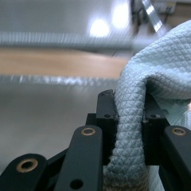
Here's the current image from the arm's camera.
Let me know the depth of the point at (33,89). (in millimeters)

Depth: 425 millimeters.

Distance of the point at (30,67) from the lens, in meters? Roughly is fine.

Around 0.52 meters.

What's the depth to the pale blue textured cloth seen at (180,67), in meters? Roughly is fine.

0.09 meters or so.

